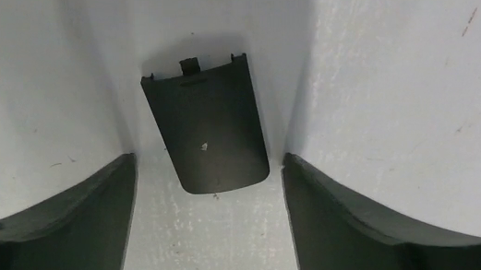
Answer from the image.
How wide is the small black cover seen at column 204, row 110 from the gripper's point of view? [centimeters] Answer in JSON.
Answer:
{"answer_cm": 3.7}
